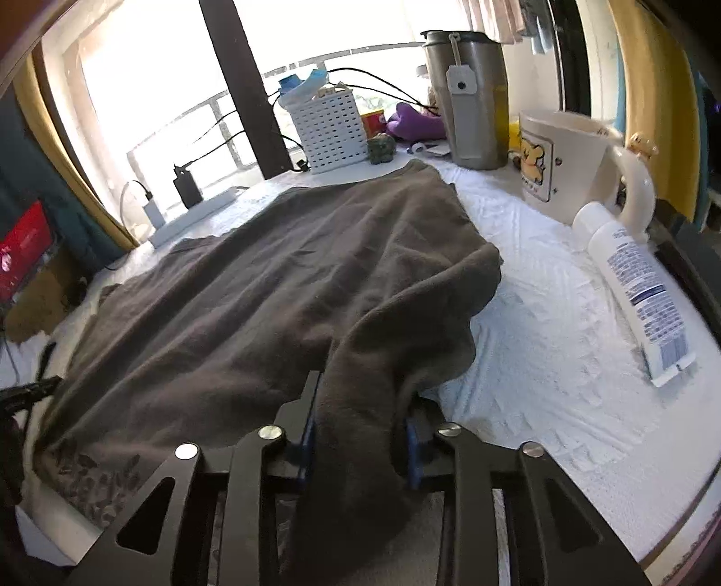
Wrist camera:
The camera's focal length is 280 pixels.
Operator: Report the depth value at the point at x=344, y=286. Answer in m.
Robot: 0.166 m
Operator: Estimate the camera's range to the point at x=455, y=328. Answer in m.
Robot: 0.112 m
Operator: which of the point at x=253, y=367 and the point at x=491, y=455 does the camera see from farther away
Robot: The point at x=253, y=367
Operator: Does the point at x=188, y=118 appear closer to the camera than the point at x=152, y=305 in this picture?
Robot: No
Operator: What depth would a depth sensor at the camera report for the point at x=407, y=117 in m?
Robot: 0.318 m
